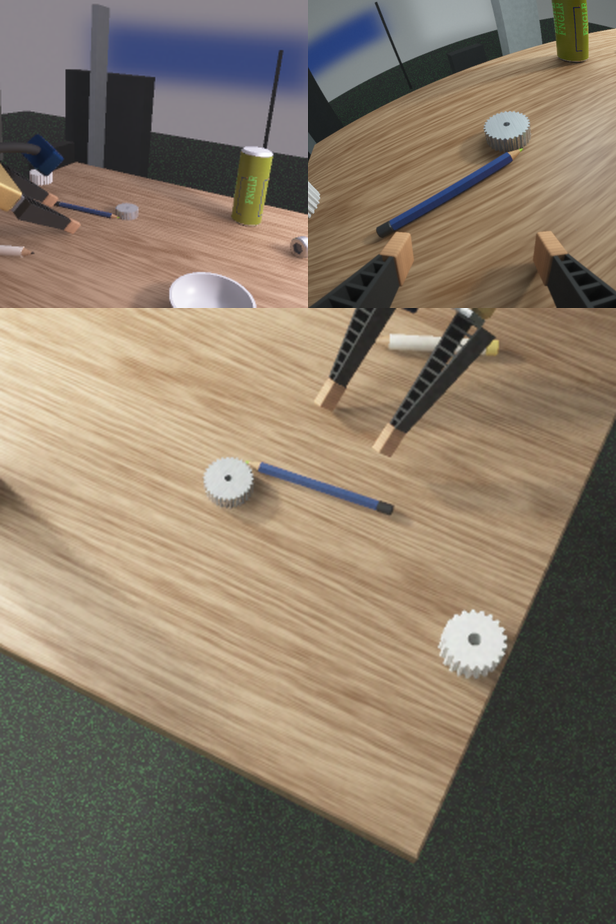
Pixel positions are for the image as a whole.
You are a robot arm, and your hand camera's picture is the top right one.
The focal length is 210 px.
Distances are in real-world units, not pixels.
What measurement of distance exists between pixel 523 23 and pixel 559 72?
2.482 m

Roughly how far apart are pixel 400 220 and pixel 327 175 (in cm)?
15.1

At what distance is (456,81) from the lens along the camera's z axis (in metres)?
0.307

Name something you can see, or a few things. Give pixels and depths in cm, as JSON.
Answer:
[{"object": "pencil", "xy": [446, 194], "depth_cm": 14.5}, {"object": "can", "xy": [571, 30], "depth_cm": 22.8}, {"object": "gear", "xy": [509, 134], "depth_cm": 16.3}]

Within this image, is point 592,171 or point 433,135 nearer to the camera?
point 592,171

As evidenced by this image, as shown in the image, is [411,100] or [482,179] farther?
[411,100]

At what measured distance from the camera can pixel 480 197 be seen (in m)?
0.145

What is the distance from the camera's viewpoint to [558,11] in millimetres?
220

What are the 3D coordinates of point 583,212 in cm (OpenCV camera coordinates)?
(7.7, 3.7, 11.3)

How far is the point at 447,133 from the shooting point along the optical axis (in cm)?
21.2

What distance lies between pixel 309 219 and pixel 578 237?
0.244 meters

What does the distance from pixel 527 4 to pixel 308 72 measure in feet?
8.874

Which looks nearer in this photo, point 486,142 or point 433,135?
point 486,142

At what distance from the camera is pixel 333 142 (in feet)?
0.932

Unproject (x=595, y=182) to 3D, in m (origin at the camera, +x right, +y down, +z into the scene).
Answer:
(0.094, 0.020, 0.125)

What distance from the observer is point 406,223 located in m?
0.139

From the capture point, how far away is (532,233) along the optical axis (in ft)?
0.377

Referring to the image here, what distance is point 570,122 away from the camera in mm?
175
